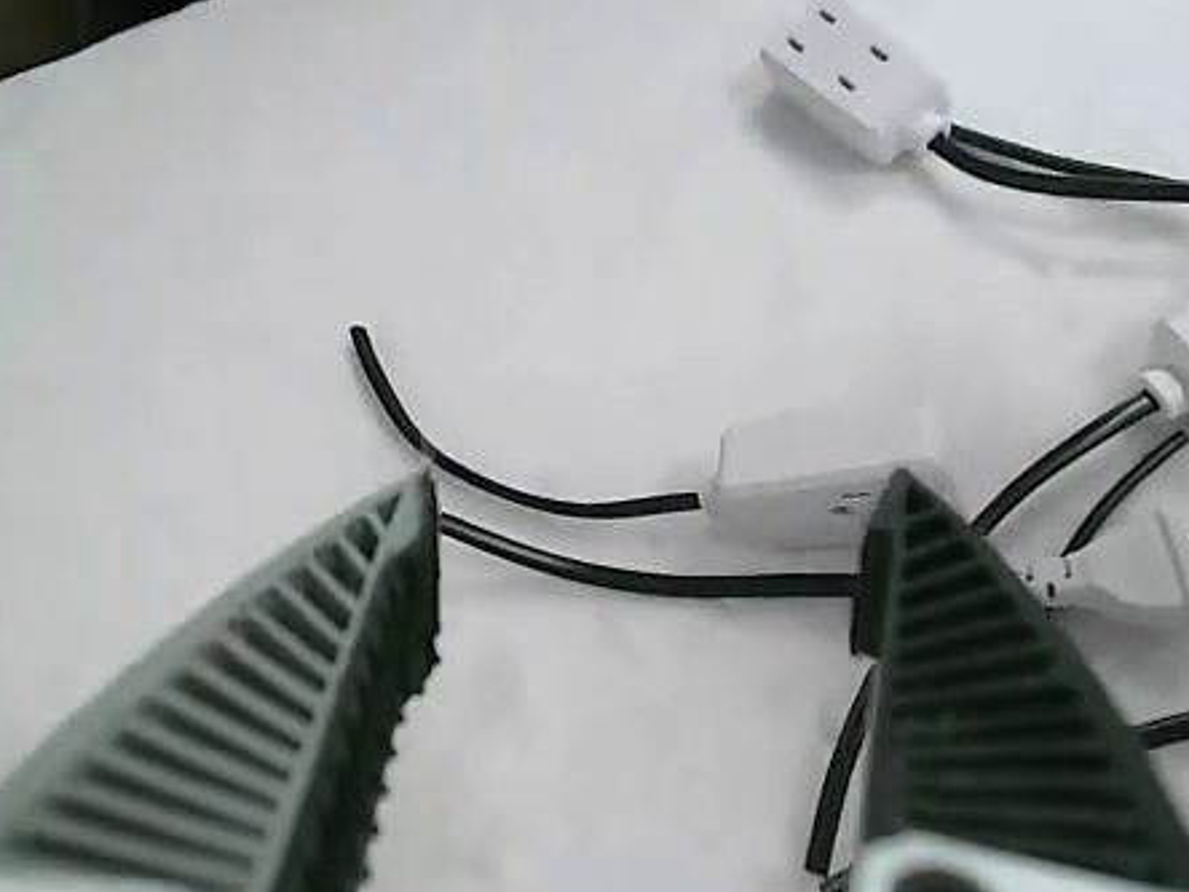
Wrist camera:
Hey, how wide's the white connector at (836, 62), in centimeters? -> 2.9
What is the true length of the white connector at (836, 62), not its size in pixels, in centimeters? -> 5.1
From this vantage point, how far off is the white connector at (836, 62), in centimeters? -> 33.3
